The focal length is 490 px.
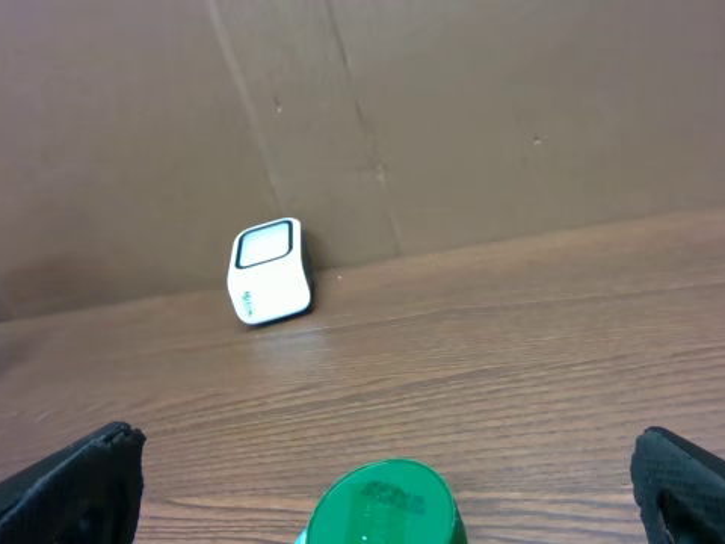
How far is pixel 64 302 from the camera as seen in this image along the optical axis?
0.878 metres

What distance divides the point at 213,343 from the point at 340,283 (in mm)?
169

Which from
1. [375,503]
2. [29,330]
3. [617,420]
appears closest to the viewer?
[375,503]

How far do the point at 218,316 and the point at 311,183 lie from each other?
0.697 ft

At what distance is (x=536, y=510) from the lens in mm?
272

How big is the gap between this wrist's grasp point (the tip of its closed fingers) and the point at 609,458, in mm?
251

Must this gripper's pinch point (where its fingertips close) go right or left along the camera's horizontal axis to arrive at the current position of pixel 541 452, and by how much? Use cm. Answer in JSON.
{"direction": "right", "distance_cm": 10.8}

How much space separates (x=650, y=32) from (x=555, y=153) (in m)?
0.148

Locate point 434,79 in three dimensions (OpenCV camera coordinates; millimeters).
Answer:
(82, -217, 545)

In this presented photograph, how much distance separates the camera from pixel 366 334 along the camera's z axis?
50.3cm

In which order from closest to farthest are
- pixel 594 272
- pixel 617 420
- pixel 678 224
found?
pixel 617 420 → pixel 594 272 → pixel 678 224

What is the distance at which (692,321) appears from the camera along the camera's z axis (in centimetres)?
36.9

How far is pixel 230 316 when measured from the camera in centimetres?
64.5

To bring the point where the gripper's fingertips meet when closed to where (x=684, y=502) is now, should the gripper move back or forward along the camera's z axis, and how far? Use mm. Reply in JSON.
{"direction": "back", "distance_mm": 20}

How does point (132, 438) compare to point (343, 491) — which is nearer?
point (132, 438)

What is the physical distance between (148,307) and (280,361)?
35.6 cm

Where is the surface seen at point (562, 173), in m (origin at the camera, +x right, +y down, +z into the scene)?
(0.235, -0.116, 0.557)

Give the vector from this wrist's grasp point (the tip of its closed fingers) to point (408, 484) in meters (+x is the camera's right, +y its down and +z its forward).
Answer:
(0.014, 0.059, 0.120)

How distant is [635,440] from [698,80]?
39.8 centimetres

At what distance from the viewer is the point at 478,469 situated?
31.1 cm

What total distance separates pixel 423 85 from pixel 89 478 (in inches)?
21.42

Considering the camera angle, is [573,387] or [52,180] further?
[52,180]

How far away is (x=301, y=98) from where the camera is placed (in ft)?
1.954

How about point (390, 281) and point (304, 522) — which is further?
point (390, 281)

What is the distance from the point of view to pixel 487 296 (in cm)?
49.7

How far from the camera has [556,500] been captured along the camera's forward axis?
0.896ft

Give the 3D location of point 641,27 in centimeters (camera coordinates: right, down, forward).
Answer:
(28.2, -24.7, 47.0)
